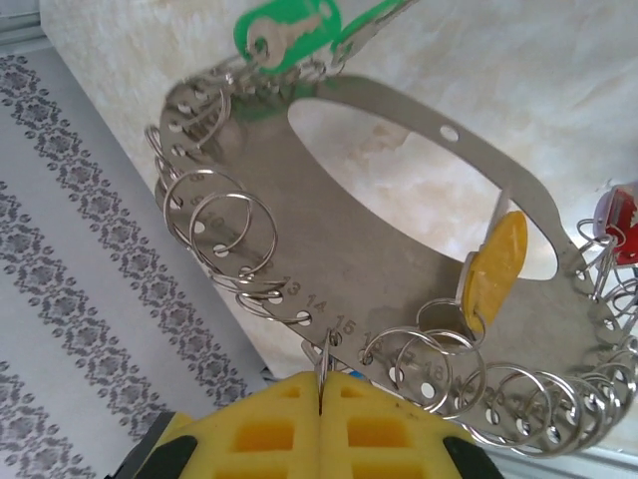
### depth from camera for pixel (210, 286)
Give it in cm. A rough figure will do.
75 cm

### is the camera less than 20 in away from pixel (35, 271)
No

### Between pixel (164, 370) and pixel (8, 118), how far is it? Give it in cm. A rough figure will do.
49 cm

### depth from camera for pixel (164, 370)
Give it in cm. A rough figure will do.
69 cm

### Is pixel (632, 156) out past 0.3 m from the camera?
No

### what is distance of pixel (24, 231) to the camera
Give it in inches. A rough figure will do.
24 in

